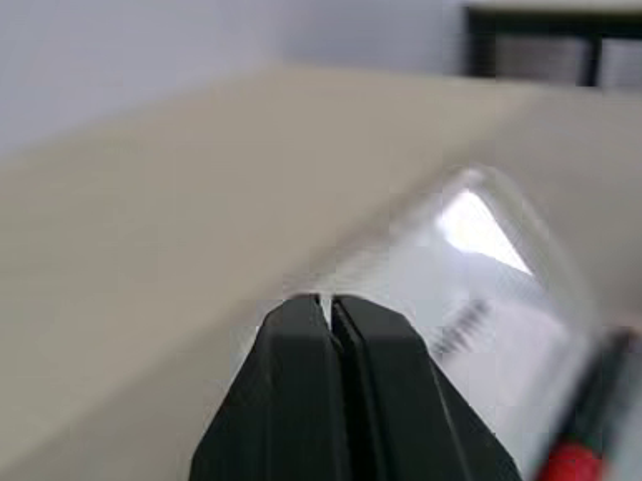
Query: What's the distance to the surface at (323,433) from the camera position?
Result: 6.1 cm
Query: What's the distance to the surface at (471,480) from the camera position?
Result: 6.1 cm
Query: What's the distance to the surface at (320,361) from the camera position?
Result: 7.0 cm
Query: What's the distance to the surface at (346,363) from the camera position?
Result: 7.5 cm
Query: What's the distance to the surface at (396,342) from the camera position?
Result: 7.5 cm
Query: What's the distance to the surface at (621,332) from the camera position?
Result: 28.6 cm
